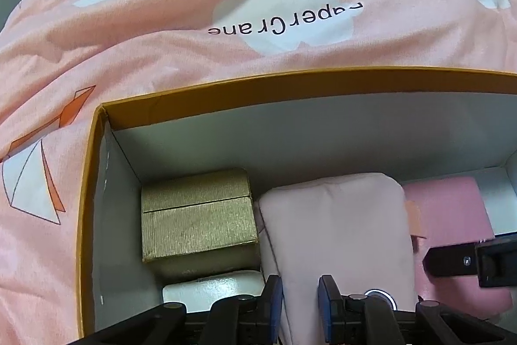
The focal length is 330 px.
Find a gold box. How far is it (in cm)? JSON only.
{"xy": [199, 230], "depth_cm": 14.9}
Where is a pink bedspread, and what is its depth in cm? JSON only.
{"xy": [175, 1], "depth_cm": 26.4}
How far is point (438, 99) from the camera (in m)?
0.157
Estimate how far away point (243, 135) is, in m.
0.150
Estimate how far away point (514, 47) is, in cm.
36.7
